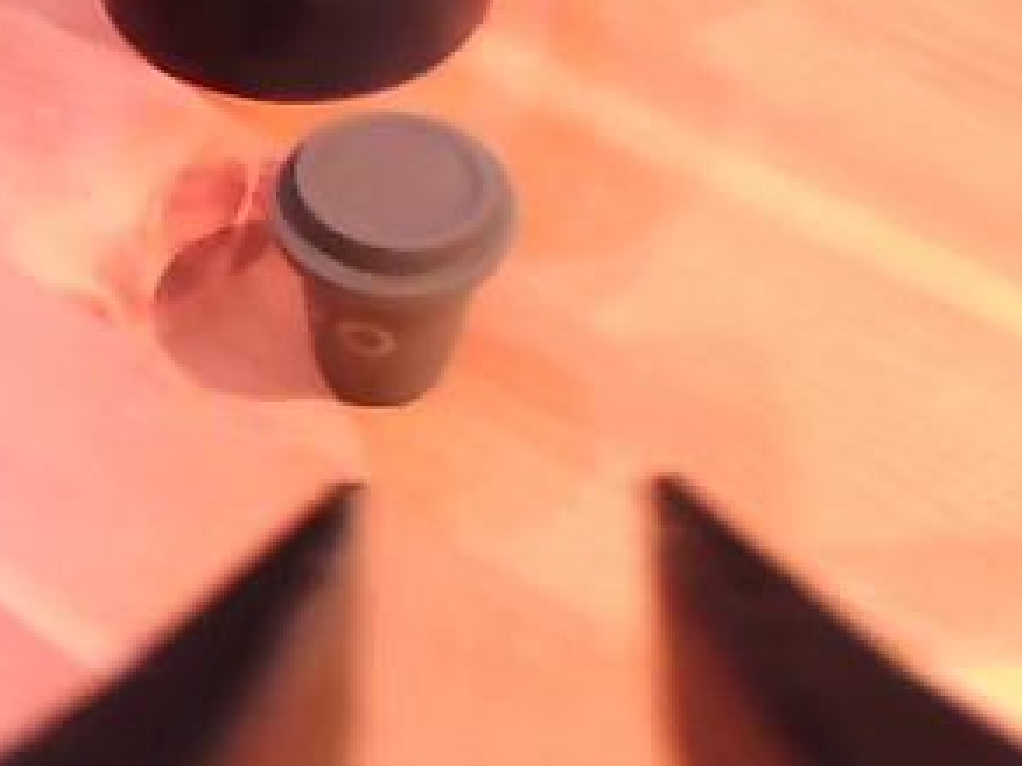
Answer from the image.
Q1. Is the cup at (393, 208) small enough across to fit a 1.6 cm opening? Yes or no?
A1. No

Q2. What's the camera depth reading for the cup at (393, 208)?
A2. About 22.7 cm

